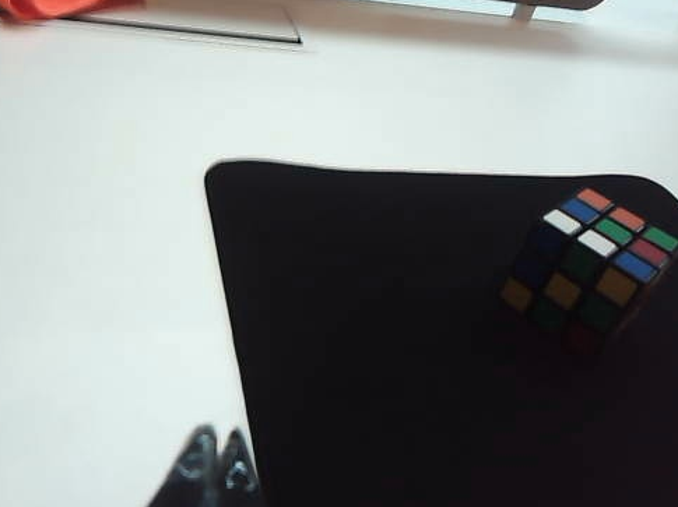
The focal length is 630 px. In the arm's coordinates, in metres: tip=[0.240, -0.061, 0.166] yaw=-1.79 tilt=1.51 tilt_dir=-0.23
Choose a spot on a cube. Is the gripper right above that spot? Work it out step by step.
Cube: at (592, 268)
Spot straight below the gripper: below the picture
Offset right in the picture ≈ 0.177 m
Offset up in the picture ≈ 0.189 m
Picture right, in the arm's axes = (cos(yaw), sin(yaw)) = (cos(-1.79), sin(-1.79)) = (-0.217, -0.976)
Picture up, in the arm's axes = (-sin(yaw), cos(yaw)) = (0.976, -0.217)
Move = offset right × picture right + offset up × picture up = 0.177 × (-0.217, -0.976) + 0.189 × (0.976, -0.217) = (0.146, -0.214) m
New position = tip + move = (0.240, -0.061) + (0.146, -0.214) = (0.386, -0.275) m
Distance to move = √(0.146² + (-0.214)²) = 0.259 m
Lined up (within 0.02 m)? 0.259 ≥ 0.02, so no
